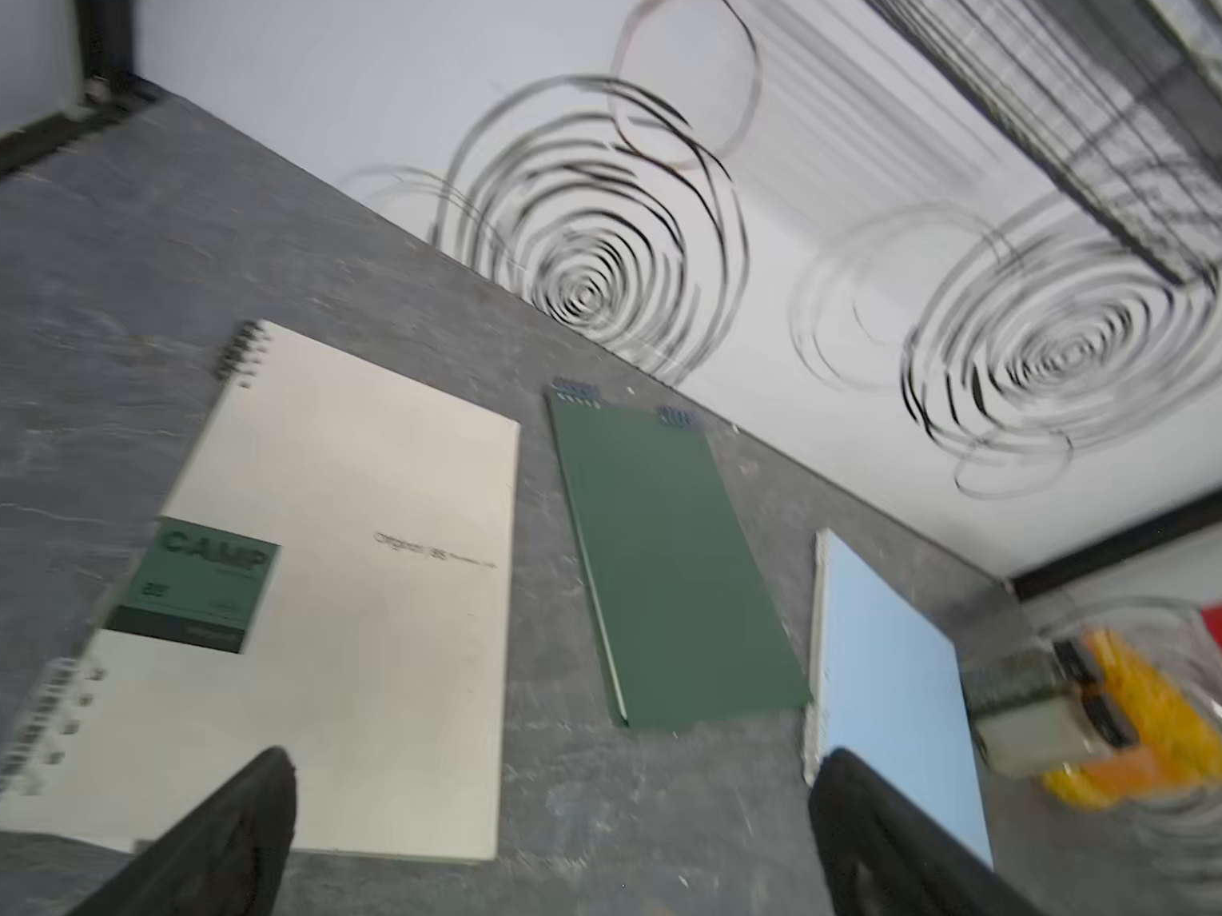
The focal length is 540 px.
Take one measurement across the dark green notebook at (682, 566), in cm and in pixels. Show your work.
Physical span ≈ 25.8 cm
Endpoints: (650, 413), (714, 718)
Span in the image = √((714 − 650)² + (718 − 413)²) = 312 px
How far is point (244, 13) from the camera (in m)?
0.434
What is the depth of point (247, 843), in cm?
8.0
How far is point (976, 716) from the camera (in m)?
0.521
